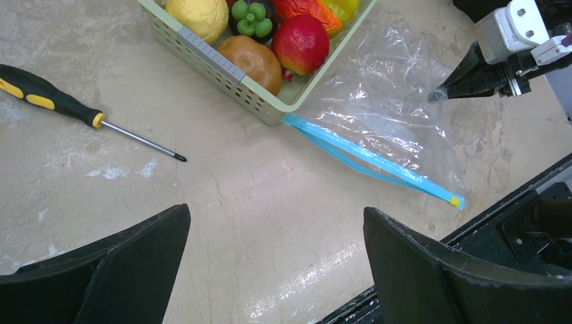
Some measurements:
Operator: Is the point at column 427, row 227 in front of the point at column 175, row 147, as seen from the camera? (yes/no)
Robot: No.
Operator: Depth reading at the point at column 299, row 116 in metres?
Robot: 0.362 m.
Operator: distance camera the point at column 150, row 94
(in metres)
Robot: 0.352 m.
